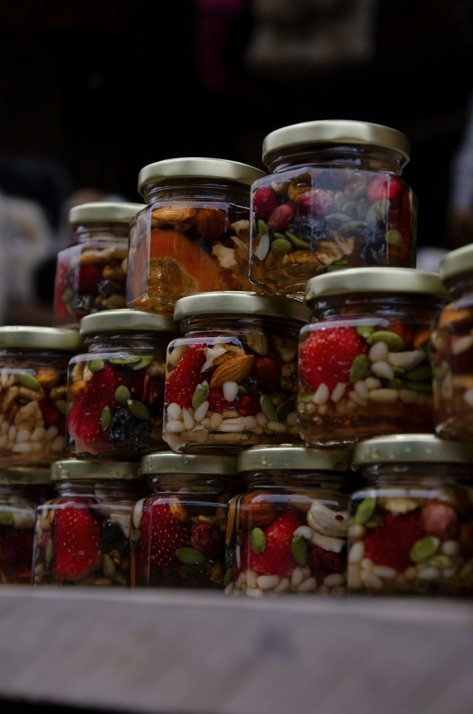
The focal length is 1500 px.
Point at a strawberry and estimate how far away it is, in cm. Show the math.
Location: (93, 406)
Endpoints: (75, 446), (110, 369)
Size in the image = √((110 - 75)² + (446 - 369)²) = 85 px
Physical size ≈ 3.7 cm
Distance = focal length · physical size / size in the image = 1500 · 3.7 / 85 = 65.3 cm
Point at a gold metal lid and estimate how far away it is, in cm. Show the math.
Location: (337, 136)
Endpoints: (266, 136), (410, 142)
Size in the image = √((410 - 266)² + (142 - 136)²) = 144 px
Physical size ≈ 5.9 cm
Distance = focal length · physical size / size in the image = 1500 · 5.9 / 144 = 61.5 cm
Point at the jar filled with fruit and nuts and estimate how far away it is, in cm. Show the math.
Location: (330, 204)
Endpoints: (250, 274), (406, 136)
Size in the image = √((406 - 250)² + (274 - 136)²) = 208 px
Physical size ≈ 8.5 cm
Distance = focal length · physical size / size in the image = 1500 · 8.5 / 208 = 61.3 cm
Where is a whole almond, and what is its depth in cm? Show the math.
Location: (233, 370)
Endpoints: (210, 383), (254, 360)
Size in the image = √((254 - 210)² + (383 - 360)²) = 50 px
Physical size ≈ 2.0 cm
Distance = focal length · physical size / size in the image = 1500 · 2.0 / 50 = 60.0 cm
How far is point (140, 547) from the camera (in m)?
0.632
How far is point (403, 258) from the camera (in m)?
0.615
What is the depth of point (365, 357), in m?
0.558
